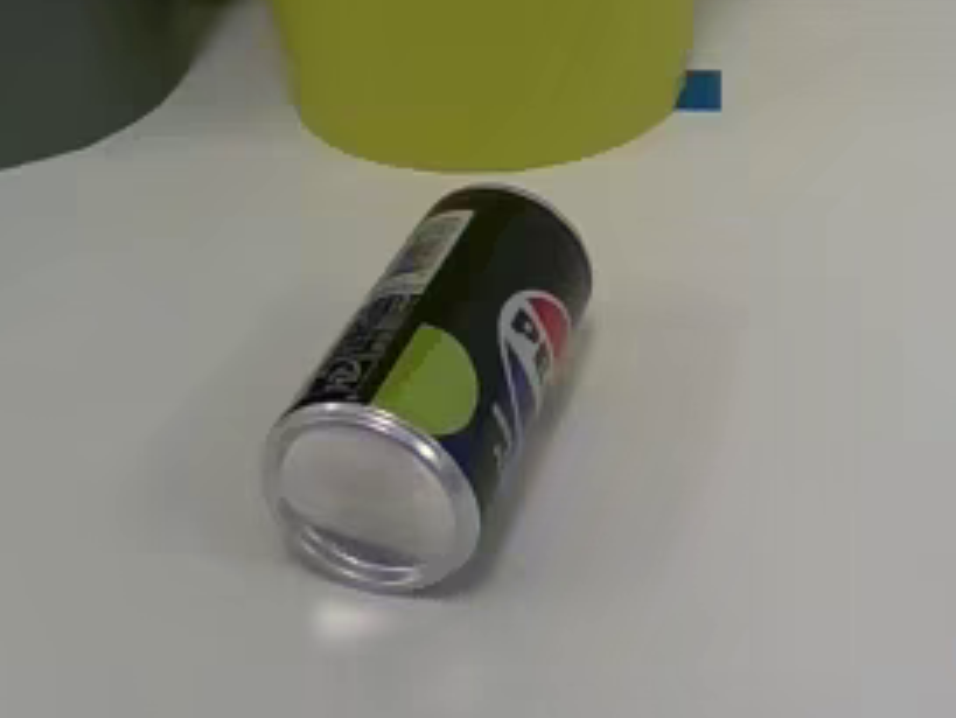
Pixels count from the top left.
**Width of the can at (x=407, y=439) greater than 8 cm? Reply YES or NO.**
NO

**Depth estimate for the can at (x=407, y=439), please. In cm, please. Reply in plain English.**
Seen from the camera, the can at (x=407, y=439) lies at a depth of 29.5 cm.

